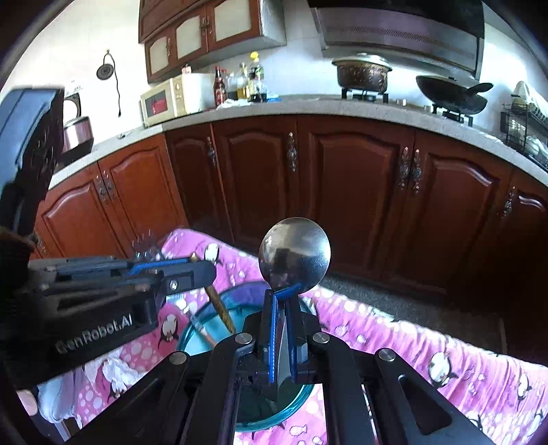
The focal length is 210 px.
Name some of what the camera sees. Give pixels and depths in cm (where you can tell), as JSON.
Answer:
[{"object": "microwave", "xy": [164, 101], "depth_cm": 100.4}, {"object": "wok", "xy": [452, 94]}, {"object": "pot", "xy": [361, 73], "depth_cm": 54.6}, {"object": "chopstick", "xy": [219, 306], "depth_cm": 15.1}, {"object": "teal glass bowl", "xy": [192, 329]}, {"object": "cloth", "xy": [411, 342], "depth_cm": 19.1}]

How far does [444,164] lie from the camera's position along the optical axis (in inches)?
18.63

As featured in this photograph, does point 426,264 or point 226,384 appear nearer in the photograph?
point 226,384

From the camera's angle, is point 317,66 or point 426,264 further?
point 317,66

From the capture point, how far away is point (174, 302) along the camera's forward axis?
31.5cm

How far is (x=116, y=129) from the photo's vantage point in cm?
103.3

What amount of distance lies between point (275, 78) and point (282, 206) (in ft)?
2.875

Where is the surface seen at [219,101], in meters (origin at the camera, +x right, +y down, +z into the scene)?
(-0.325, -0.810, 0.973)

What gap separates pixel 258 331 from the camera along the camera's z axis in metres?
0.086

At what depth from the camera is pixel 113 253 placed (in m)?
0.883

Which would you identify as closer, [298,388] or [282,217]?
[298,388]

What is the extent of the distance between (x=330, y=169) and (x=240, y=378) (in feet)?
2.405

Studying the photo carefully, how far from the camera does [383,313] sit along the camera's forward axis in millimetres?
232

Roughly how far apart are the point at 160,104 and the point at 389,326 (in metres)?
1.610

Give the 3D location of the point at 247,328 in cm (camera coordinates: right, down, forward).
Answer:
(-1.3, 3.9, 9.0)

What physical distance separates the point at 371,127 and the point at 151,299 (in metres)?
0.696

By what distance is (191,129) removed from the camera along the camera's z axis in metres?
0.859

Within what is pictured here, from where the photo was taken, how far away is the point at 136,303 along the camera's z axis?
0.064m
